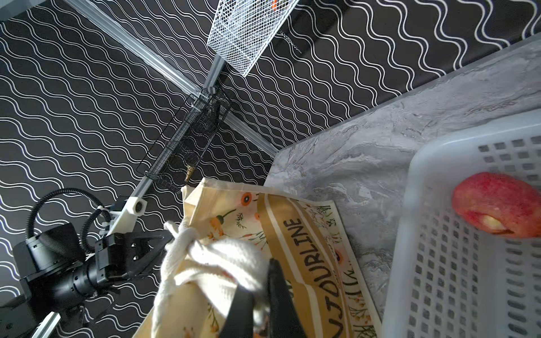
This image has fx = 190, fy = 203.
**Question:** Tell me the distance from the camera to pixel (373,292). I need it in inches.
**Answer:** From the lens, pixel (373,292) is about 11.1 in away.

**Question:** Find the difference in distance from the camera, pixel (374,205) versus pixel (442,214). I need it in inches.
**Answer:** Subtracting the depth of pixel (442,214) from that of pixel (374,205) gives 5.6 in.

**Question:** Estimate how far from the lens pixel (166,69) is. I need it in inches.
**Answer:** From the lens, pixel (166,69) is about 28.7 in away.

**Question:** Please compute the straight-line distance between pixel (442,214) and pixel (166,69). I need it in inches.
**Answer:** Pixel (166,69) lies at a distance from pixel (442,214) of about 34.0 in.

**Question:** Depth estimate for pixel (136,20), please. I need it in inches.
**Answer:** Pixel (136,20) has a depth from the camera of 24.8 in.

